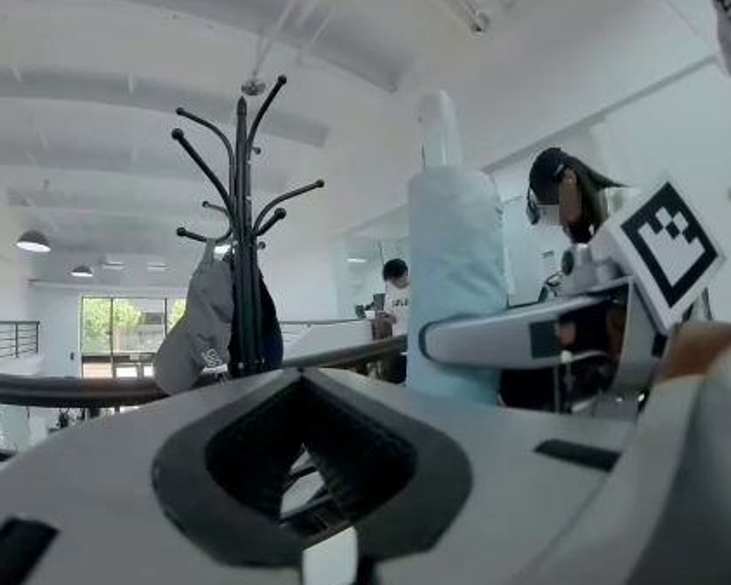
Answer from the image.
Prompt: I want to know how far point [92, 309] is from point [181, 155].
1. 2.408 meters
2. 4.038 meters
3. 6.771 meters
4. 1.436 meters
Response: 2.

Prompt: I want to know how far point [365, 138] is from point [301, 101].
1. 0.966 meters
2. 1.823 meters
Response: 1.

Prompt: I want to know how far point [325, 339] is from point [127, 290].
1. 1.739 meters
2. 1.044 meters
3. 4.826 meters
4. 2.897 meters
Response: 3.

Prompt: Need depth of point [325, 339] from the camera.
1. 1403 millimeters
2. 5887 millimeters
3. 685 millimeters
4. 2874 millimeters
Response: 4.

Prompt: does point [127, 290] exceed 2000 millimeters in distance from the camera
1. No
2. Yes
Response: 2.

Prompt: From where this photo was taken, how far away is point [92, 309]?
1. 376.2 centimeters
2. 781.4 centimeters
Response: 1.

